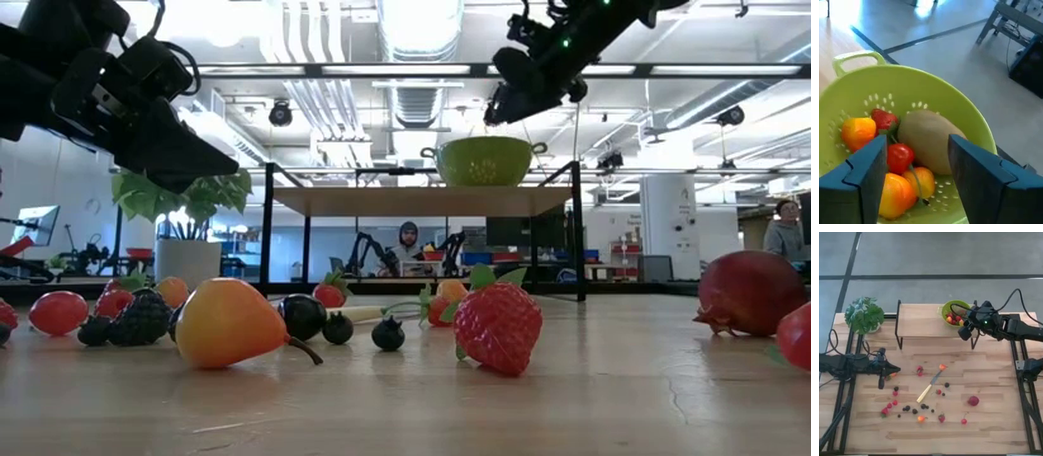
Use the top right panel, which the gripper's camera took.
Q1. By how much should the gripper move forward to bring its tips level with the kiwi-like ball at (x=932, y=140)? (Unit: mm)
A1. 55 millimeters.

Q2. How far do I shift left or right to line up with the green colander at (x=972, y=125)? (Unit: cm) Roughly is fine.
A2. Right by 6 centimeters.

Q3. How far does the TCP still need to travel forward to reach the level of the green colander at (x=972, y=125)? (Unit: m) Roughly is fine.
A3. 0.08 meters.

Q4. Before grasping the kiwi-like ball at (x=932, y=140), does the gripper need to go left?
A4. Nope.

